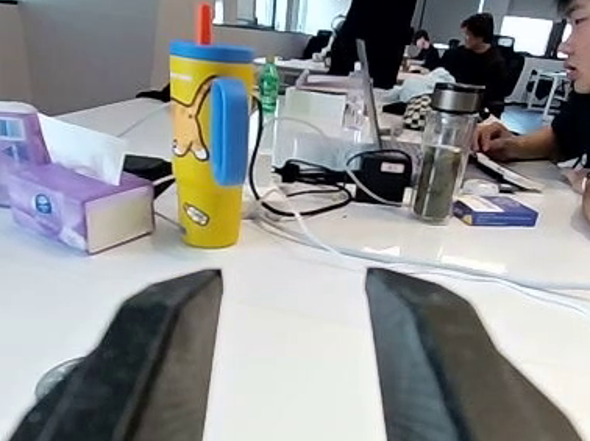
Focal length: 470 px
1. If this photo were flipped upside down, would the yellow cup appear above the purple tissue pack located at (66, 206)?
no
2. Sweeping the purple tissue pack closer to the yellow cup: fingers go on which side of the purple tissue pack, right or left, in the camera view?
left
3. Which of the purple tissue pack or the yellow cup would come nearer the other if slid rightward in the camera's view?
the purple tissue pack
